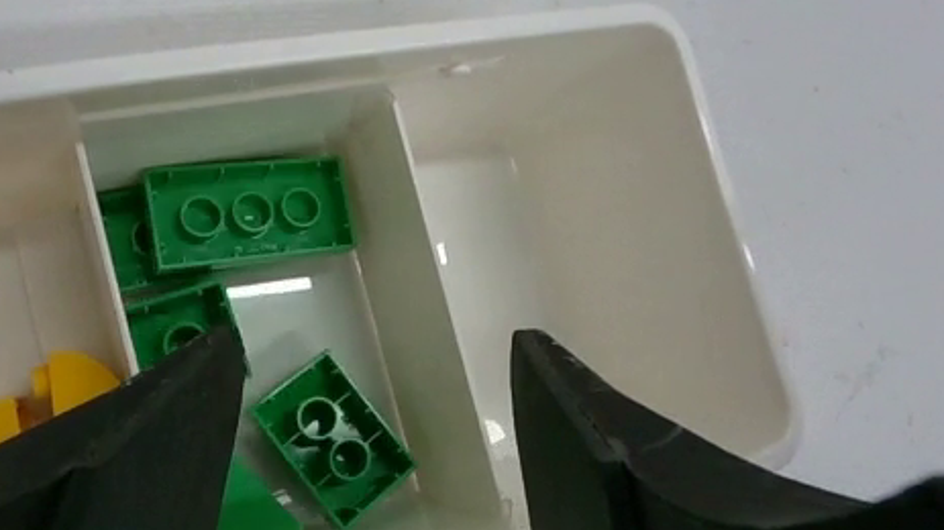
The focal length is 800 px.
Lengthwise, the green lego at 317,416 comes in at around 47 mm.
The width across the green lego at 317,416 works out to 30 mm.
